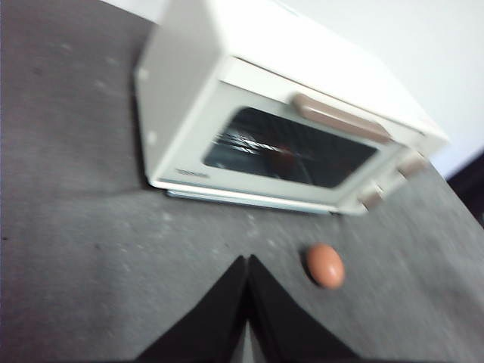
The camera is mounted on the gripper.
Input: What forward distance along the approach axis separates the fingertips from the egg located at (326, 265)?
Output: The approach depth from the fingertips to the egg located at (326, 265) is about 0.275 metres.
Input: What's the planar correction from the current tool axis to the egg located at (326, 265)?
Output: The sideways and vertical offset from the gripper's axis to the egg located at (326, 265) is 0.101 metres right and 0.186 metres down.
